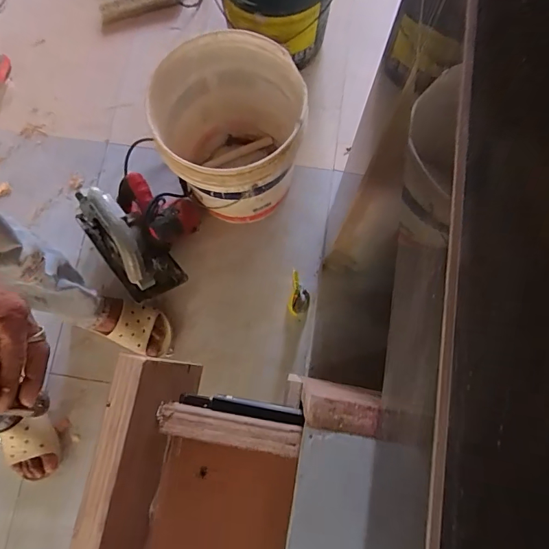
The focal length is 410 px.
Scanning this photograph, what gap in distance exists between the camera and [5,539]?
907mm

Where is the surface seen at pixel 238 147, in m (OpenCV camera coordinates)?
(-0.091, -0.320, 1.043)

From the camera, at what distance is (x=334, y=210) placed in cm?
102.6

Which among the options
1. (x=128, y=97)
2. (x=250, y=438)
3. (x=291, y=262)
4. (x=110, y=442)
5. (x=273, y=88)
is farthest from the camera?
(x=128, y=97)

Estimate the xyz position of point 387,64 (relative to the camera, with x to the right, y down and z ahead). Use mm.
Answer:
(276, -512, 1008)

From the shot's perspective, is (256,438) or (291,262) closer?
(256,438)

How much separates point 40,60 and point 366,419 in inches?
54.08

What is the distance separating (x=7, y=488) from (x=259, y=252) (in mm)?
798

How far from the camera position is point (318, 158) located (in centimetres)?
105.2

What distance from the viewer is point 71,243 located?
104.4 cm

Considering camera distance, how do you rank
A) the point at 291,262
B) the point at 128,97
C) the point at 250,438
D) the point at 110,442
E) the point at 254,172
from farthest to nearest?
the point at 128,97 → the point at 291,262 → the point at 254,172 → the point at 250,438 → the point at 110,442

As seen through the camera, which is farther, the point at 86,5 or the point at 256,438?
the point at 86,5

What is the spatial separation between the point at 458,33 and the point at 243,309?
760 millimetres

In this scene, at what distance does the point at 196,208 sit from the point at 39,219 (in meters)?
0.406

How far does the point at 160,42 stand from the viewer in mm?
1141

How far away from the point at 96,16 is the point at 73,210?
584 millimetres

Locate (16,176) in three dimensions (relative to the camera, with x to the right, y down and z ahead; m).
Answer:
(-0.665, -0.252, 1.065)

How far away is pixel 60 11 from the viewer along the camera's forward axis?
3.921 feet

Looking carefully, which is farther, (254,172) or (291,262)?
(291,262)

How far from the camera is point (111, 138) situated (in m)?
1.093

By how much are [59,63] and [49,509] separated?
116.5cm

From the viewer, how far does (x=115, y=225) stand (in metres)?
0.838

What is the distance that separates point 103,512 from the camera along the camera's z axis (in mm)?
247
